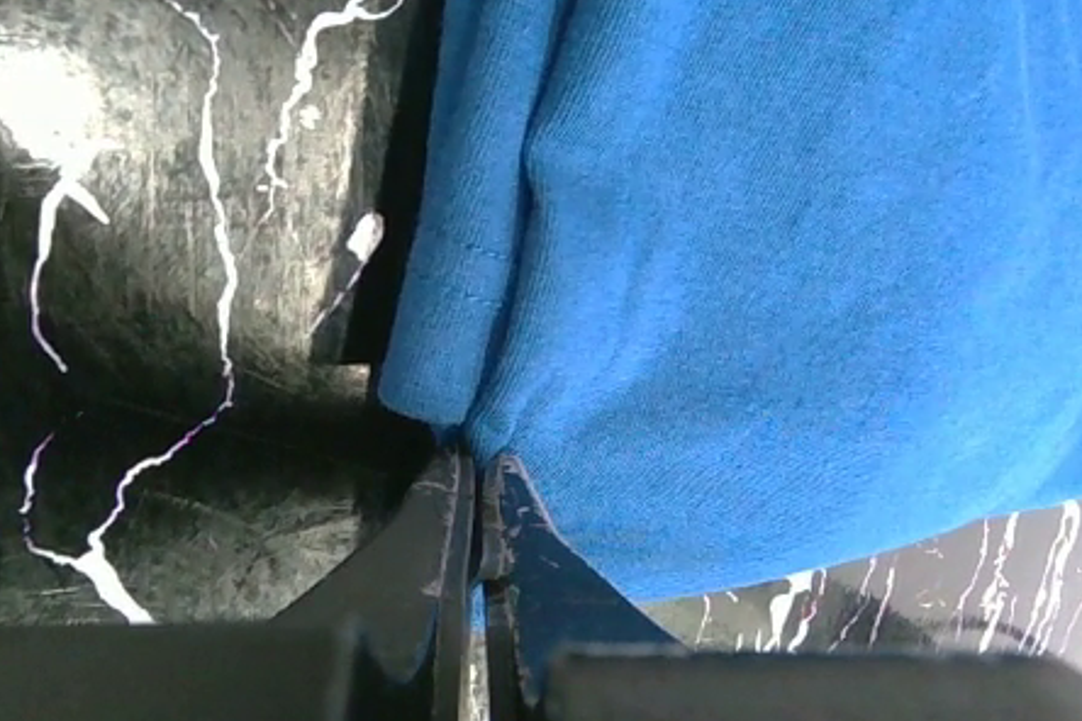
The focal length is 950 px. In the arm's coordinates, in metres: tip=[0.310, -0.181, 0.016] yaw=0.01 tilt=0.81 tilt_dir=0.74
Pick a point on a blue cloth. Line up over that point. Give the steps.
Blue cloth: pixel (849, 86)
Where the gripper would land: (452, 467)
Offset right in the picture: about 0.064 m
Offset up in the picture: about 0.059 m
Picture right, in the arm's axes = (cos(yaw), sin(yaw)) = (cos(0.01), sin(0.01)) = (1.000, 0.010)
Picture up, in the arm's axes = (-sin(yaw), cos(yaw)) = (-0.010, 1.000)
Move = offset right * picture right + offset up * picture up = 0.064 * (1.000, 0.010) + 0.059 * (-0.010, 1.000) = (0.063, 0.060) m
Target = tip + move = (0.310, -0.181) + (0.063, 0.060) = (0.373, -0.121) m
Distance to move = sqrt(0.063^2 + 0.060^2) = 0.087 m
Lined up to begin with (within 0.02 m)? 0.087 >= 0.02, so no
